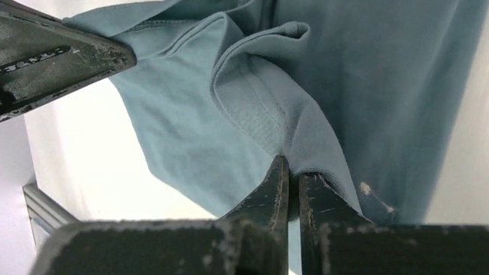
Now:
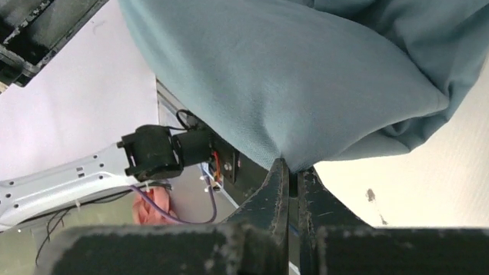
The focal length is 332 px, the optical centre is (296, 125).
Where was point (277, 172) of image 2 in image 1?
on the gripper
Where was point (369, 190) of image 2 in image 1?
out of view
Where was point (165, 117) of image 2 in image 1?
[42, 239]
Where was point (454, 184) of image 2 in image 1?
out of view
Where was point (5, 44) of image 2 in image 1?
moved
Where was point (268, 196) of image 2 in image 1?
on the gripper
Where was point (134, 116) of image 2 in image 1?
out of view
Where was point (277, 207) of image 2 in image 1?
on the gripper
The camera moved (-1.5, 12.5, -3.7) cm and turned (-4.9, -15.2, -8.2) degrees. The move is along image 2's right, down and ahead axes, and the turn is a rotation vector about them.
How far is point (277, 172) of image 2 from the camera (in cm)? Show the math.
Same point in image 1: it moves with the camera, so can't triangulate
Depth: about 11.8 cm
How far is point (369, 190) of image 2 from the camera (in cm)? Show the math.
Same point in image 1: out of view, so can't triangulate
Depth: about 34.0 cm
